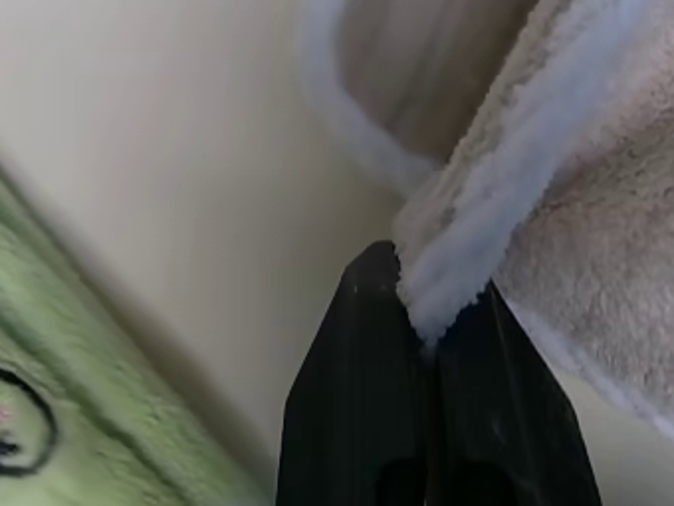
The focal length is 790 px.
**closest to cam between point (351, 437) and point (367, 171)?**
I'd say point (351, 437).

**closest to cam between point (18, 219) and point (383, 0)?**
I'd say point (383, 0).

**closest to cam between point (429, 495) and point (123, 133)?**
I'd say point (429, 495).

